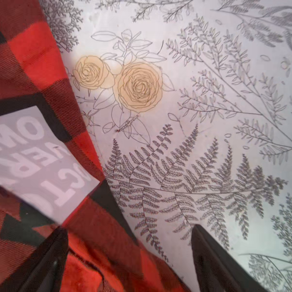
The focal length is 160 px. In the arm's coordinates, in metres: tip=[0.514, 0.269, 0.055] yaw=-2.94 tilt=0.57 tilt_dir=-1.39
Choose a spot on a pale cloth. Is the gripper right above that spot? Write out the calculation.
Pale cloth: at (227, 126)
Where the gripper would land: (126, 215)
Gap right in the picture ≈ 0.081 m
Gap up in the picture ≈ 0.065 m
Picture right, in the arm's axes = (cos(yaw), sin(yaw)) = (cos(-2.94), sin(-2.94)) = (-0.980, -0.200)
Picture up, in the arm's axes = (-sin(yaw), cos(yaw)) = (0.200, -0.980)
Move = gap right × picture right + gap up × picture up = 0.081 × (-0.980, -0.200) + 0.065 × (0.200, -0.980) = (-0.066, -0.080) m
New position = tip + move = (0.514, 0.269) + (-0.066, -0.080) = (0.448, 0.189) m
Distance to move = √((-0.066)² + (-0.080)²) = 0.104 m
Lined up (within 0.02 m)? 0.104 ≥ 0.02, so no
